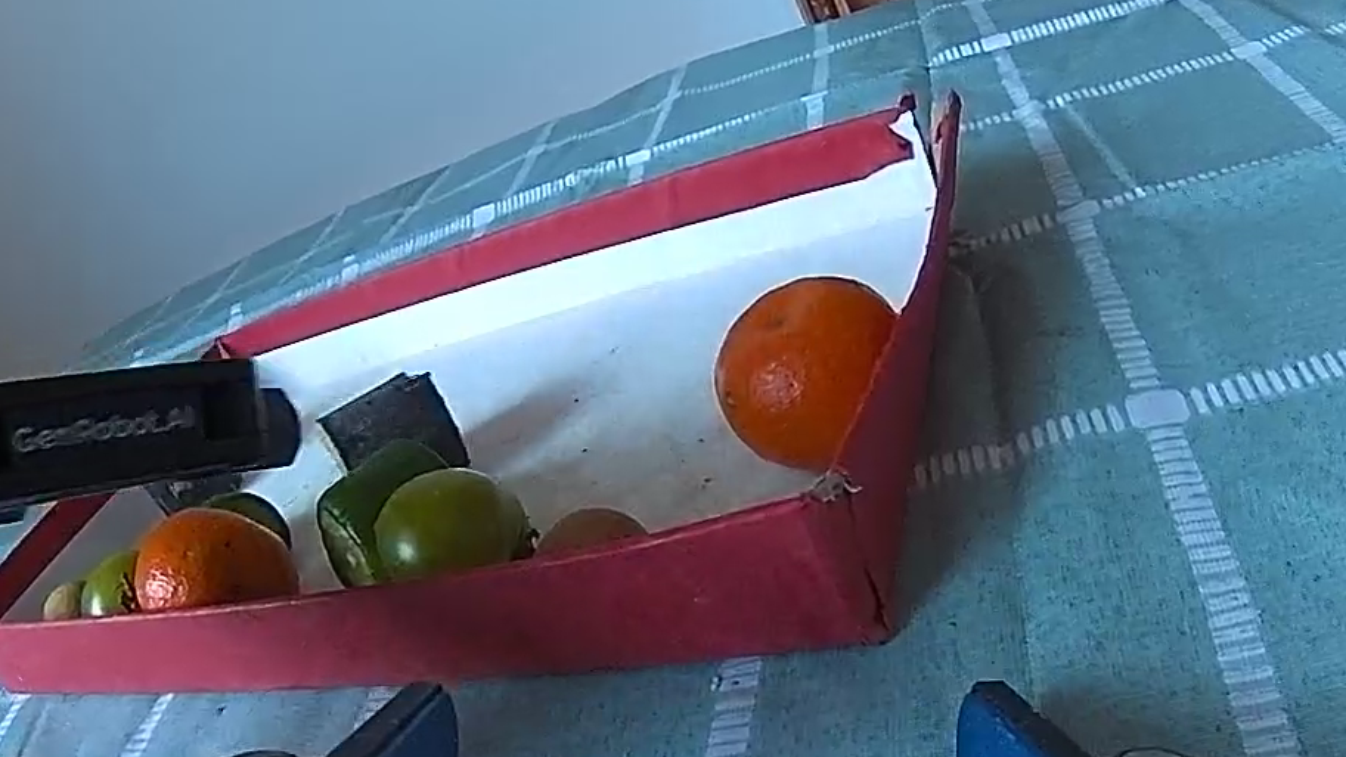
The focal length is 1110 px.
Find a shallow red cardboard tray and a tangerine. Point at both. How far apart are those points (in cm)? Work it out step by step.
Shallow red cardboard tray: at (797, 571), depth ≈ 18.8 cm
Tangerine: at (797, 357), depth ≈ 23.3 cm
Difference in the image plane ≈ 4.0 cm
Depth difference = 23.3 − 18.8 = 4.5 cm
Total distance = √(difference in the image plane² + depth difference²) = √(4.0² + 4.5²) = 6.0 cm
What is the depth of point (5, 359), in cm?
98.0
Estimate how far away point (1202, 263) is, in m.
0.256
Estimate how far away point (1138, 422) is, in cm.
21.7
